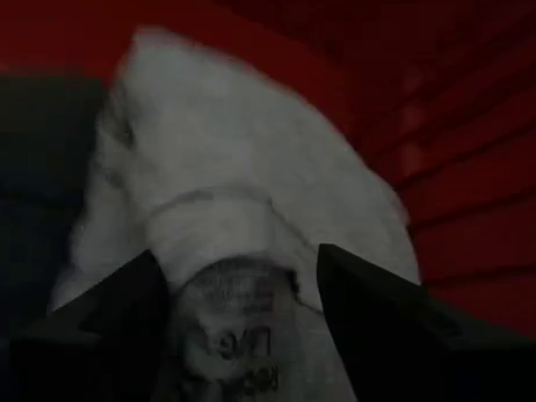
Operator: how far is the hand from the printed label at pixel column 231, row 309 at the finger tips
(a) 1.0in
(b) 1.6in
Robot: (a)
